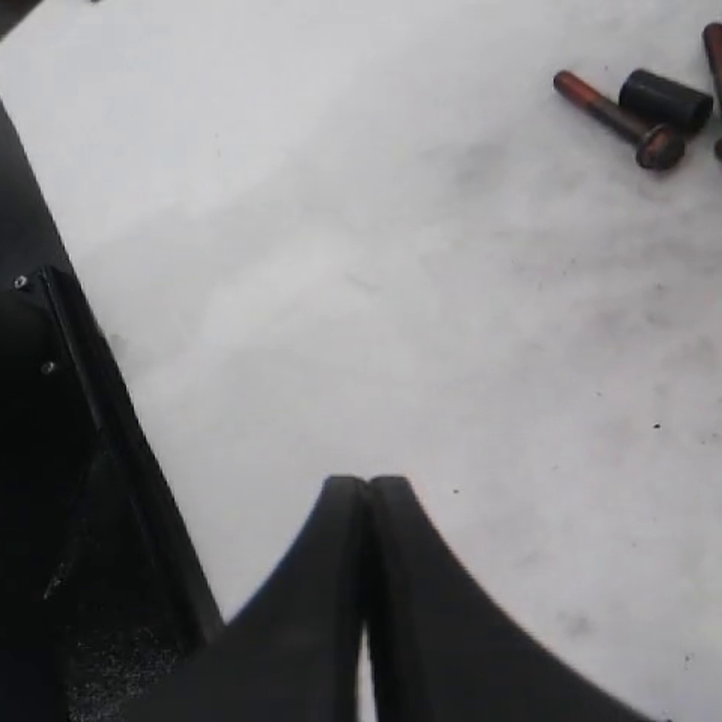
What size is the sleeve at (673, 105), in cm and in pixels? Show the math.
Physical span ≈ 3.8 cm
Opposite edges: (621, 85), (707, 118)
Span in the image = √((707 − 621)² + (118 − 85)²) = 92 px
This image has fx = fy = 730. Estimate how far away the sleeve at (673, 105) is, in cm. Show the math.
Distance from the camera = focal length × physical span ÷ span in the image = 730 × 3.8 ÷ 92 = 30.2 cm
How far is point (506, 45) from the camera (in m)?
0.37
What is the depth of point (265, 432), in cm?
34.3
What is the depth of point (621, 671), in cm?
24.5
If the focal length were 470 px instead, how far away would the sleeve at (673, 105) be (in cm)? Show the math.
Distance from the camera = focal length × physical span ÷ span in the image = 470 × 3.8 ÷ 92 = 19.4 cm
